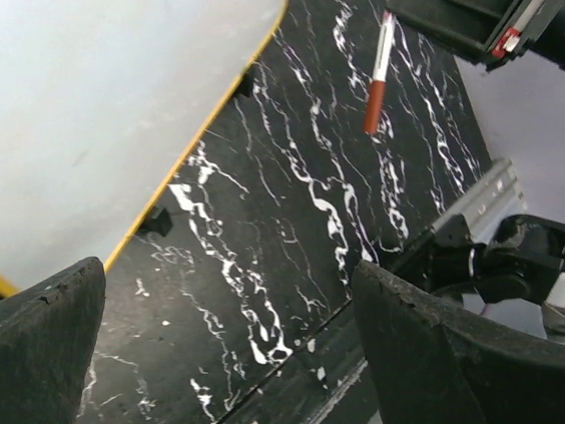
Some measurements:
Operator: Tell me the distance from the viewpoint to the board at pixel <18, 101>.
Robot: 14.9 cm
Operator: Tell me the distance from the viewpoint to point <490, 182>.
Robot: 70.8 cm
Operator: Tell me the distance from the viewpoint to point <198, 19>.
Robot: 25.6 cm
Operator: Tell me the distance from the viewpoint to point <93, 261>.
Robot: 13.3 cm
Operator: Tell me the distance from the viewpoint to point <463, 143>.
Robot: 67.8 cm
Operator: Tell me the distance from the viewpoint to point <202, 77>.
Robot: 30.1 cm
